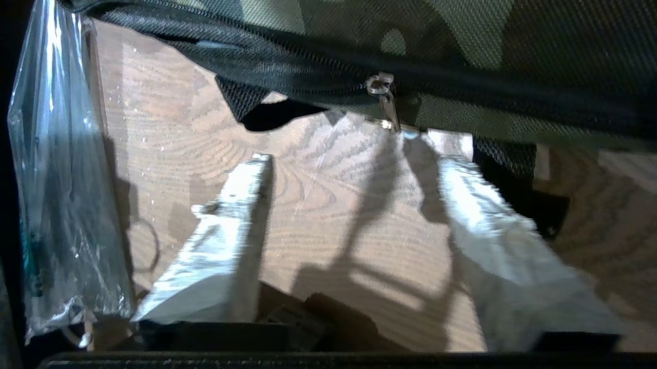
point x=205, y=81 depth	0.378 m
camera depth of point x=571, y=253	0.254 m
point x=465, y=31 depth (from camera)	0.105 m
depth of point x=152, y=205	0.462 m
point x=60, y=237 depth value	0.471 m
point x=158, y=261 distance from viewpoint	0.488 m
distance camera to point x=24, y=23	0.413 m
